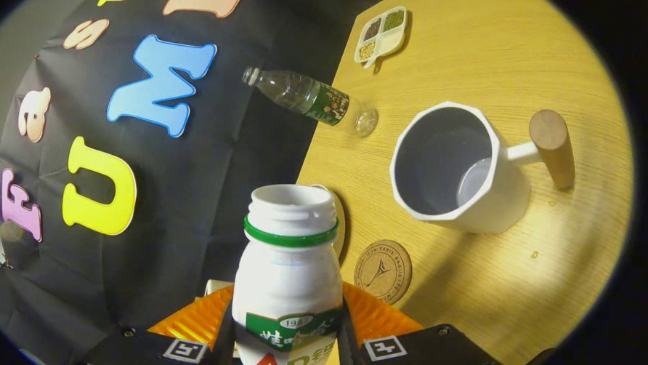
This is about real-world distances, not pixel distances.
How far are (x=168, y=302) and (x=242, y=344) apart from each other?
77.5 cm

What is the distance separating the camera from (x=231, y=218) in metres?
0.642

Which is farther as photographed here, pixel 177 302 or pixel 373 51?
pixel 177 302

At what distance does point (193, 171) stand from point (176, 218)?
6.53 inches

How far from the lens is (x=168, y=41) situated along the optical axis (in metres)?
0.507

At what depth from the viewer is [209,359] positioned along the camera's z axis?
0.054m

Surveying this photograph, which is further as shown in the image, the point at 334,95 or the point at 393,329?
the point at 334,95

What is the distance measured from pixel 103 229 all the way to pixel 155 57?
25.67 inches

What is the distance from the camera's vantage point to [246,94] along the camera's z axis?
24.53 inches

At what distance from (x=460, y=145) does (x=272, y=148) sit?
0.569 m

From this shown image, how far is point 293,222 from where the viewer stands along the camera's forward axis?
0.289ft

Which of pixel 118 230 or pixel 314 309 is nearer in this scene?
pixel 314 309

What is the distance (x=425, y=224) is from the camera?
0.245m

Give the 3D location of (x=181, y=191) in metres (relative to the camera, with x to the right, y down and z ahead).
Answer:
(-0.397, 0.027, 0.585)

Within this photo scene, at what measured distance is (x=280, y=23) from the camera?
0.624 meters

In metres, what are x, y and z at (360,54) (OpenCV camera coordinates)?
(0.095, -0.334, 0.468)

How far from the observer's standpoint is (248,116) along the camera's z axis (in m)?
0.632
